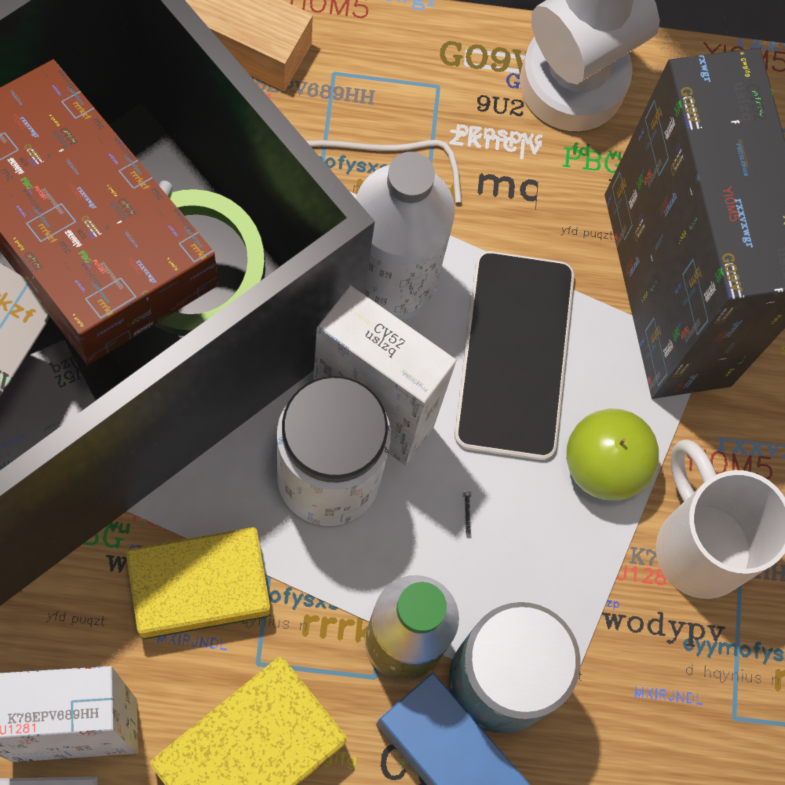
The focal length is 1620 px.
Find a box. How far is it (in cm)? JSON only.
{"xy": [89, 219], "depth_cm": 98.4}
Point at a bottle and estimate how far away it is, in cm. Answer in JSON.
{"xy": [410, 627], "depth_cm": 98.8}
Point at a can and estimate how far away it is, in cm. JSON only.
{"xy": [515, 667], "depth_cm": 102.6}
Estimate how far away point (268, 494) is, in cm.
116.0
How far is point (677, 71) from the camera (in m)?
1.04
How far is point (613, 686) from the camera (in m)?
1.14
